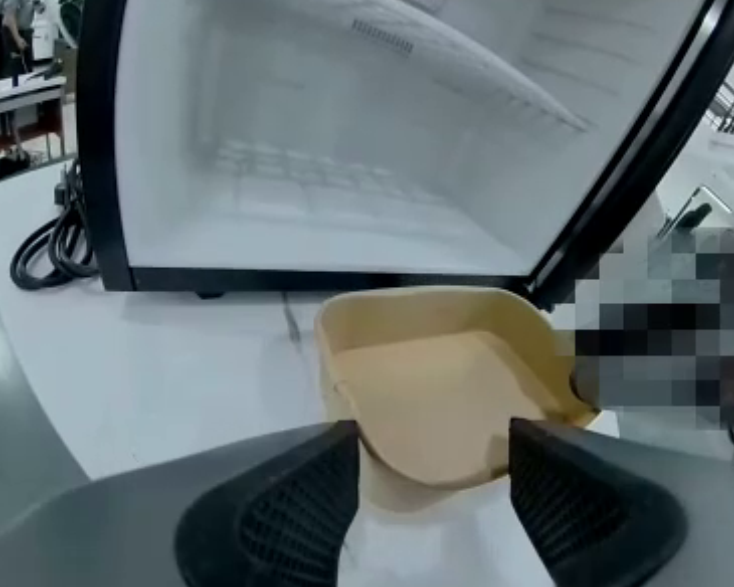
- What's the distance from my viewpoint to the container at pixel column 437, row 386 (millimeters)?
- Measured from the camera, the container at pixel column 437, row 386 is 149 mm away.
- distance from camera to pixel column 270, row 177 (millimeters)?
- Along the camera's viewing axis, pixel column 270, row 177 is 277 mm out.
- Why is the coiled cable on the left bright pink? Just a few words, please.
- It's black, not pink.
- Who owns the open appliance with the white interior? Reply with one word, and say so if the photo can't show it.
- Unknown
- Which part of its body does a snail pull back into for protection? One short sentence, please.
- A snail pulls back into its shell.
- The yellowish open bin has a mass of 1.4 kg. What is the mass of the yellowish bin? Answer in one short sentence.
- The yellowish bin has a mass of 1.4 kg.
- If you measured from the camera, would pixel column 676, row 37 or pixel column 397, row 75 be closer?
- Looking at pixel column 676, row 37 and pixel column 397, row 75, the camera sits closer to pixel column 676, row 37.
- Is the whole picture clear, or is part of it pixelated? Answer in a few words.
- Part on the right is pixelated.
